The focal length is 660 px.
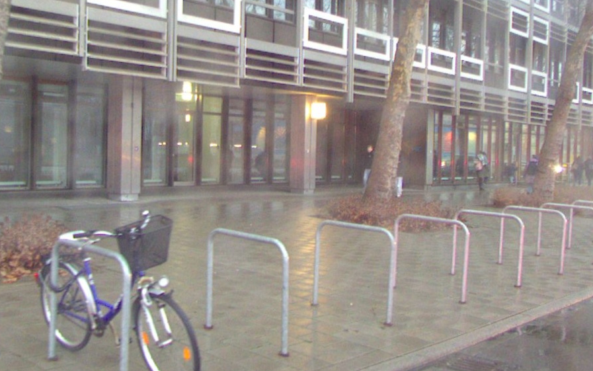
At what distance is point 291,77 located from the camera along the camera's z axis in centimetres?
2037

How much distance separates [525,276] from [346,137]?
2029 cm

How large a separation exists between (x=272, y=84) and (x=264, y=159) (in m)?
8.69

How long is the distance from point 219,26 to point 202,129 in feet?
19.0

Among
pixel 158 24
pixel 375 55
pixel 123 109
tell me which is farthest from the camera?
pixel 375 55

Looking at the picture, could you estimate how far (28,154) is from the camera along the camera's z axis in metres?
16.8

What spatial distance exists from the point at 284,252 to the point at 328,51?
37.8 ft

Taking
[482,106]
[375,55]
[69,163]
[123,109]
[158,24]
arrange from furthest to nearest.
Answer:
[482,106], [375,55], [69,163], [123,109], [158,24]

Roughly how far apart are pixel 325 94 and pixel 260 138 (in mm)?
6261

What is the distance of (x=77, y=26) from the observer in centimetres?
1312

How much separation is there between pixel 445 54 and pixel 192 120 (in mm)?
11430

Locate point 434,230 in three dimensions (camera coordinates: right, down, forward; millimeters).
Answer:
(2733, 871, 14004)

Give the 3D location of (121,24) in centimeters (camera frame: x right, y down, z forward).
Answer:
(-420, -373, 1528)

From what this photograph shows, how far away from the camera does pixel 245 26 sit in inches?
675

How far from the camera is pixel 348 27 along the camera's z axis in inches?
822

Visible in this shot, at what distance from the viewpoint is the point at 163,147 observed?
21.0m

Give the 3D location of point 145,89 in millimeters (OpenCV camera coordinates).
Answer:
(-4630, -2847, 19694)

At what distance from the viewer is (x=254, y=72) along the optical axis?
18956 mm

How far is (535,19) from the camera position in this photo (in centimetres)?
3257

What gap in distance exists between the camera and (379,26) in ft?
81.2

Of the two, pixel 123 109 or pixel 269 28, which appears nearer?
pixel 123 109

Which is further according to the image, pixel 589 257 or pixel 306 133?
pixel 306 133

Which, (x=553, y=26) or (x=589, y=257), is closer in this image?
(x=589, y=257)
